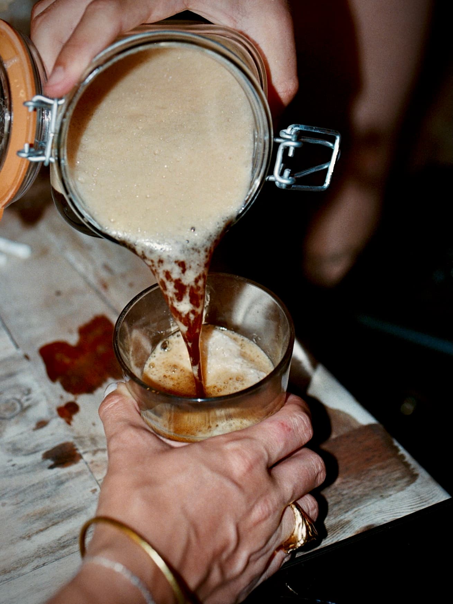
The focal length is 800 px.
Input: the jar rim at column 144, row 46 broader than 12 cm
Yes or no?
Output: No
